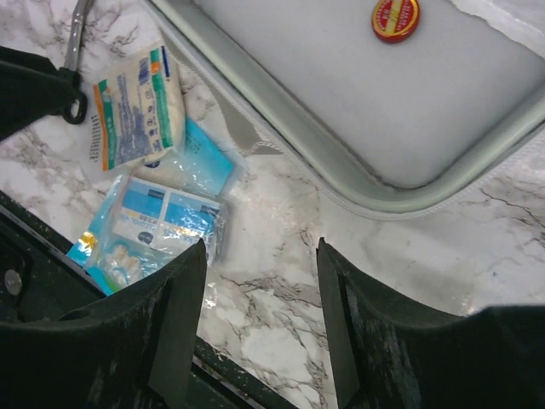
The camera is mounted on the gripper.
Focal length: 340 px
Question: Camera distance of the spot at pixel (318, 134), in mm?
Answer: The camera is 209 mm from the spot at pixel (318, 134).

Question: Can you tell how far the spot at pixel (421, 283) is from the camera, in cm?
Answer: Approximately 20.6 cm.

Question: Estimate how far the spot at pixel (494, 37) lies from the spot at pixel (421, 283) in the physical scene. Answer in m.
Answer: It's about 0.142 m.

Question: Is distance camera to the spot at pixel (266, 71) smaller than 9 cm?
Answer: No

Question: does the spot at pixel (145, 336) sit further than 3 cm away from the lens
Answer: Yes

